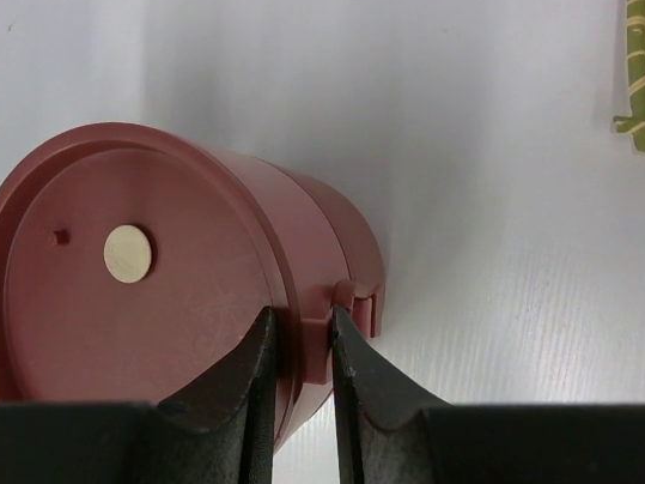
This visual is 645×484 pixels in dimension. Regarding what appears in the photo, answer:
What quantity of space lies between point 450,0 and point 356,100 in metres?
0.077

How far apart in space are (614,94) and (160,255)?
0.245m

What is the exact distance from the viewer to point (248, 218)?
14.2cm

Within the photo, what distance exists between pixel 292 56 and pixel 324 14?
0.032 m

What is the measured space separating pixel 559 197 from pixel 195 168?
0.207 m

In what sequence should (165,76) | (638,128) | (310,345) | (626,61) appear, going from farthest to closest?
(165,76) → (626,61) → (638,128) → (310,345)

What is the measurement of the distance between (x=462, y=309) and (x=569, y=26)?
0.166 metres

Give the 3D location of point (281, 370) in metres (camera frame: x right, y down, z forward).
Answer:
(-0.008, 0.026, 0.094)

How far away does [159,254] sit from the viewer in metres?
0.161

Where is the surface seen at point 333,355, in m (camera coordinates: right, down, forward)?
(0.002, 0.025, 0.104)

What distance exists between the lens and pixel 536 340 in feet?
0.881

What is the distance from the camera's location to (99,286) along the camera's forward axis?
170 mm

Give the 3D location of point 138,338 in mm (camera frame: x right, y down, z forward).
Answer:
(-67, 35, 167)

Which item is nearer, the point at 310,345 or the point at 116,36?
the point at 310,345

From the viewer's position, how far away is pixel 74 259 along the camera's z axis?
0.174 meters

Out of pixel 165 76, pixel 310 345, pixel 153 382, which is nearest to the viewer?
pixel 310 345

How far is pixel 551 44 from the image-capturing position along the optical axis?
26.1 cm

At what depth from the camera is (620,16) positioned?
251mm

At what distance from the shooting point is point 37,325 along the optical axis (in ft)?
0.599

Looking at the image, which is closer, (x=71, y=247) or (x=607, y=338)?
(x=71, y=247)

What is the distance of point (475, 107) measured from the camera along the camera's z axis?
27.4cm

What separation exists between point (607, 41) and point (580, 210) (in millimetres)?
90

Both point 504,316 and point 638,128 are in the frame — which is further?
point 504,316
